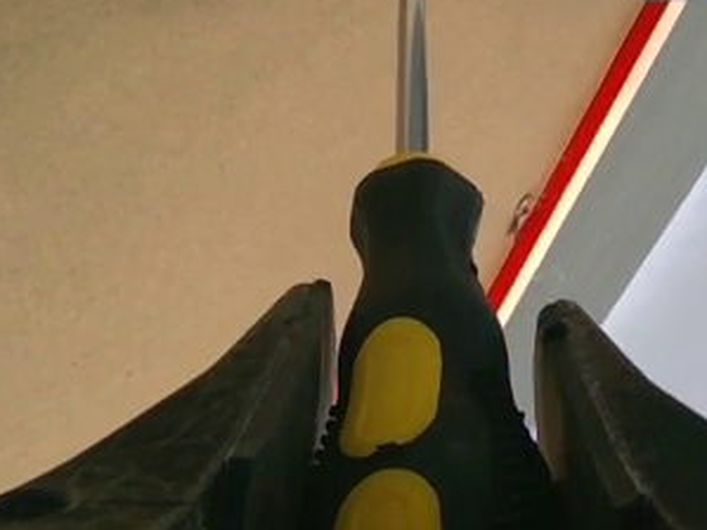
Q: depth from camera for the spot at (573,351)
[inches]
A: 4.2 inches
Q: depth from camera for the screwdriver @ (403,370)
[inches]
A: 4.6 inches
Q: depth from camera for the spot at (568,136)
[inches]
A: 15.9 inches
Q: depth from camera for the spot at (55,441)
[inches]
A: 11.2 inches
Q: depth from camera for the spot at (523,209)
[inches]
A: 16.5 inches
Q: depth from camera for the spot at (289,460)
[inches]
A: 4.1 inches
